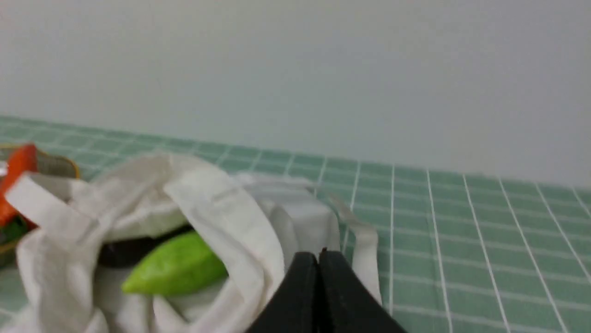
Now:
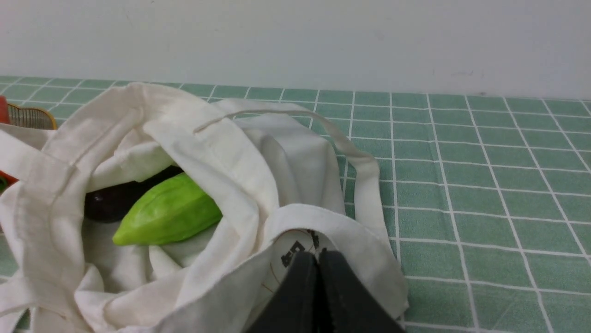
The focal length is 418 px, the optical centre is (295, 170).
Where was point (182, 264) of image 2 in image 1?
[184, 316]
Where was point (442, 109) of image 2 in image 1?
[440, 186]
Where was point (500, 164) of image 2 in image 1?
[492, 243]
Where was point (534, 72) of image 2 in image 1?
[527, 157]
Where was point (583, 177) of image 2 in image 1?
[570, 262]
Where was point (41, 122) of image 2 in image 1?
[65, 169]
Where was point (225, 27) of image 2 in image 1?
[243, 96]
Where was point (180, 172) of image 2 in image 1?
[191, 230]
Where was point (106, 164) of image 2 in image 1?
[126, 221]
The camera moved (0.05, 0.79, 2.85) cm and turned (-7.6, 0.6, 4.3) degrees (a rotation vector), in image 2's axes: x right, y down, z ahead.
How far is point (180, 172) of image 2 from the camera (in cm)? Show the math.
Match in image 1: (191, 230)
Lens distortion: small
Without the rotation = (191, 230) rotated by (7.6, -0.6, -4.3) degrees = (190, 182)
Disparity in x = 190 - 180 = 10 px
Pixels from centre = 190 - 295 = -105 px
Depth = (focal length · move right - pixels from centre · move ahead) / disparity = (418 · 0.05 - (-105) · 2.85) / 10 = (20.9 - (-299.25)) / 10 = 320.15 / 10 = 32.0 cm
